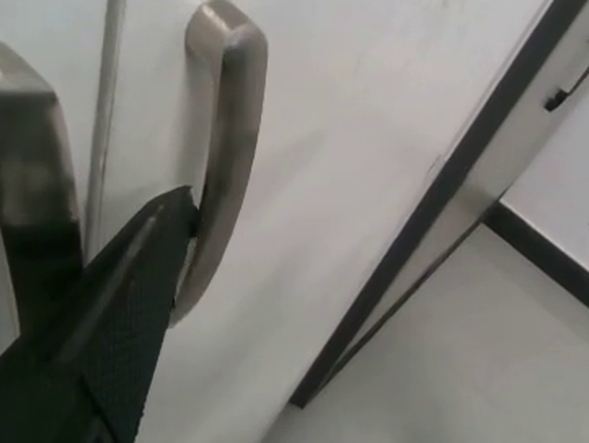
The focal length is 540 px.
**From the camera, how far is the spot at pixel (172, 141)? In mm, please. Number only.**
141

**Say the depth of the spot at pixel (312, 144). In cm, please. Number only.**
21.4

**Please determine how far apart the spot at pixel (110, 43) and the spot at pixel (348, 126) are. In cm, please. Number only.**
13.6

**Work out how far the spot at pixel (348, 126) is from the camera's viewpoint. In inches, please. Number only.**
9.0

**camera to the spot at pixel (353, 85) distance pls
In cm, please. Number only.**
20.9

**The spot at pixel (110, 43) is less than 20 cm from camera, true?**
Yes

